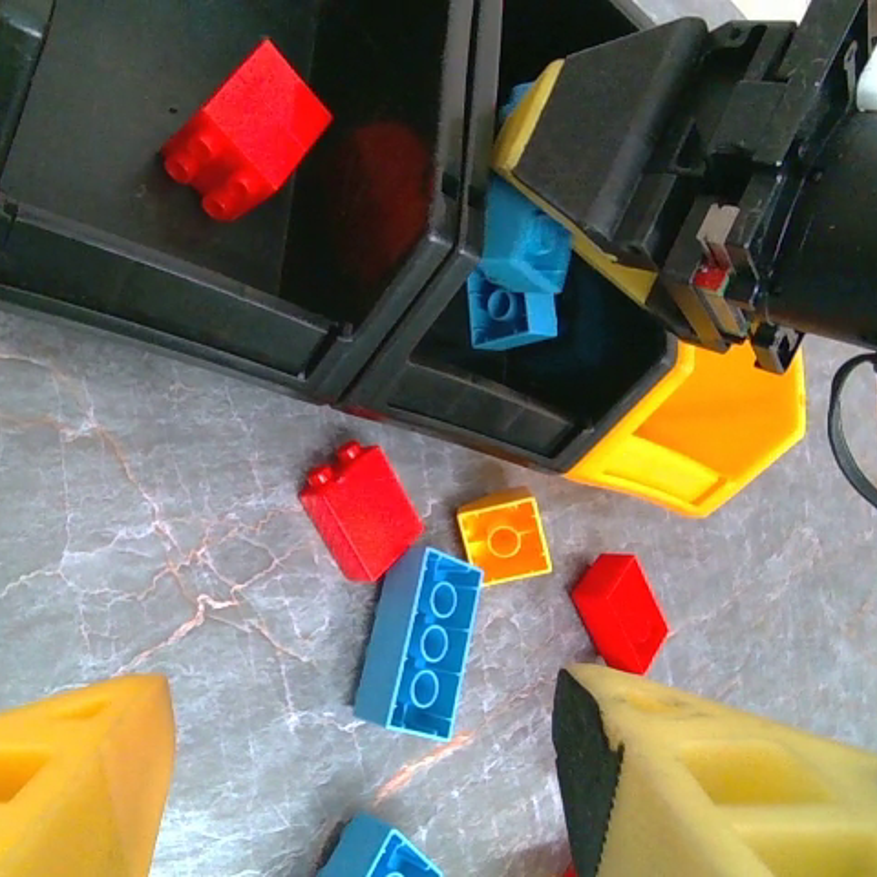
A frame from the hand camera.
Operator: Which is true of the loose red lego at column 362, row 510 compared with the orange-yellow bin at column 698, row 430: it is farther from the camera, or it is closer to the camera?
Robot: closer
Operator: Which way, up or down in the image, would the orange-yellow bin at column 698, row 430 have to slide to end up at the single red lego at column 245, row 130?
Robot: up
Operator: the spot where the single red lego at column 245, row 130 is: what camera-relative move (left/right, up/down, forward/back) gets the loose red lego at column 362, row 510 there? Give it in inches.
Robot: 1.4 inches to the left, 4.6 inches up, 1.5 inches back
